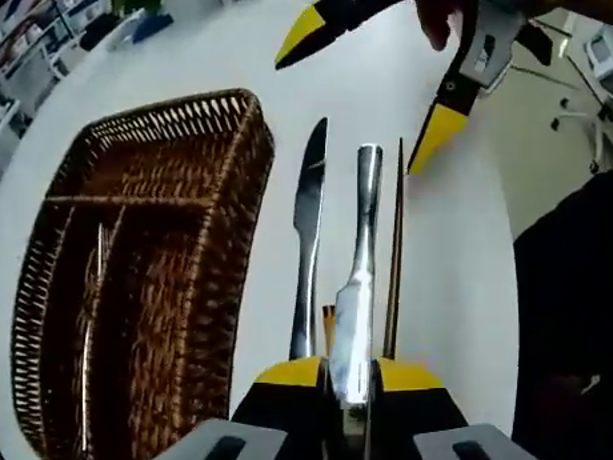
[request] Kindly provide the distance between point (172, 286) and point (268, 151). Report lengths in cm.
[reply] 12.3 cm
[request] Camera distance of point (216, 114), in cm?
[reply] 21.5 cm
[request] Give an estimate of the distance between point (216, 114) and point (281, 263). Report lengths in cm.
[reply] 13.7 cm
